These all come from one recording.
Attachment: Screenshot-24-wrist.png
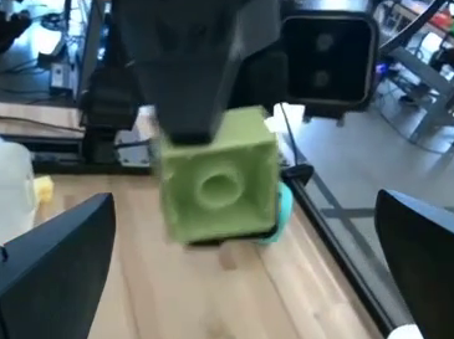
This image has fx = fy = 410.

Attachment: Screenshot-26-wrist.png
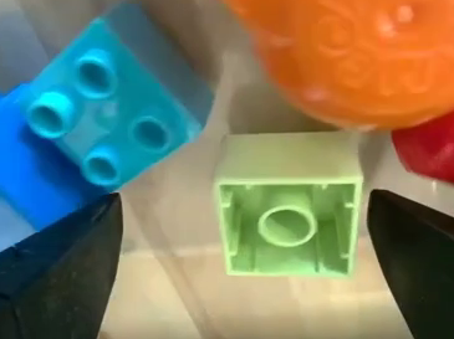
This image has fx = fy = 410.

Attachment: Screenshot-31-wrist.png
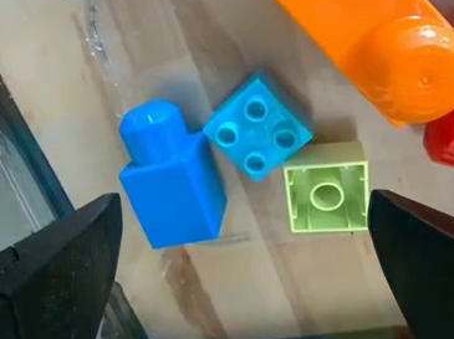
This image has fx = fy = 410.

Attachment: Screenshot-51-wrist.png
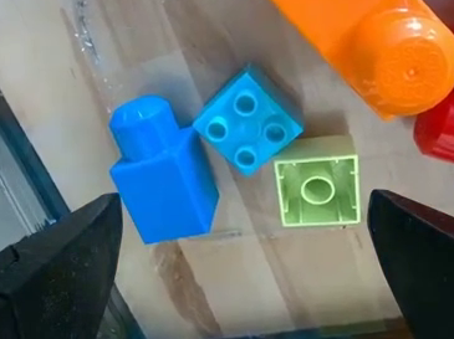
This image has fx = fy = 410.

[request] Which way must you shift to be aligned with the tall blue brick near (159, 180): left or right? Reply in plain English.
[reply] The answer is left.
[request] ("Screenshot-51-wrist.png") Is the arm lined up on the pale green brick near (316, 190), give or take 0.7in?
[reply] No
